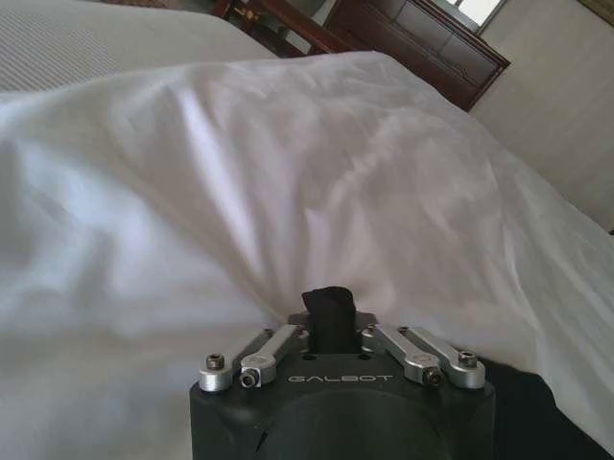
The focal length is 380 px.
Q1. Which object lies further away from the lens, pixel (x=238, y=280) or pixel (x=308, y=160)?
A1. pixel (x=308, y=160)

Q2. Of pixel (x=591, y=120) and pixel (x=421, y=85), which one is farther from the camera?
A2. pixel (x=591, y=120)

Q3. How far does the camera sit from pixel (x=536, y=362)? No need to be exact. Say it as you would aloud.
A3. twenty-eight centimetres

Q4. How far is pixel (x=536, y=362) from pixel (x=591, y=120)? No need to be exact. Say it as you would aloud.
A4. three hundred twenty-three centimetres

